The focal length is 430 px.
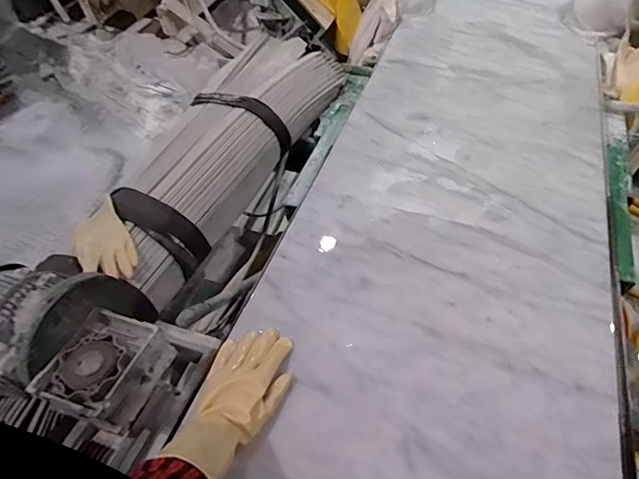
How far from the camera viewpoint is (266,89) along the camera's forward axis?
115.7 centimetres

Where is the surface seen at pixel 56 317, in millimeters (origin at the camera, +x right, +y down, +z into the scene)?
(-355, 107, 631)

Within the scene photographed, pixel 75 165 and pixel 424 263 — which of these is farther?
pixel 75 165

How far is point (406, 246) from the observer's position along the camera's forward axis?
0.803m

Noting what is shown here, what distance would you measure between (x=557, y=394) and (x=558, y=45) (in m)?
1.058

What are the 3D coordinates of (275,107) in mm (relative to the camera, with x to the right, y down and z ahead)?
(-108, -338, 1128)

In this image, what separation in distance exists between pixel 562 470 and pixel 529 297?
0.266 metres

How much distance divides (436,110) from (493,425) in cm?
74.6

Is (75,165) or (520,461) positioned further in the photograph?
(75,165)

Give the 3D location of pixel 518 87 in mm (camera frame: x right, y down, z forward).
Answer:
(531, -406, 1103)

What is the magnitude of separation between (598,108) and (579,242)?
18.05 inches

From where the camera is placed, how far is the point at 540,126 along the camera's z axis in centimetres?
97.9

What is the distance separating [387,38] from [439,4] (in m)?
0.222

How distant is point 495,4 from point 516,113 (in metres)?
0.579

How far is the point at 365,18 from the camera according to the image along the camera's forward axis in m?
1.344

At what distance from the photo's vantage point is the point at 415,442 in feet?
1.902

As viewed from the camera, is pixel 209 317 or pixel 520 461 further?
pixel 209 317

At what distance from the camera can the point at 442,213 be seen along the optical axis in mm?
845

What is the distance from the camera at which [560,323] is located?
2.191 ft

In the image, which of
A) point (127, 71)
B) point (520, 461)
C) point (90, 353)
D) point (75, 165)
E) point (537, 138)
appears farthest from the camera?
point (127, 71)

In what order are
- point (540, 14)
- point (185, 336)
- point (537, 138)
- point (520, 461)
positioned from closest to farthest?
point (520, 461) → point (185, 336) → point (537, 138) → point (540, 14)

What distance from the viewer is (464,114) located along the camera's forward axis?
103.0 centimetres

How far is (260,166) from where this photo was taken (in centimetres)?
108.7
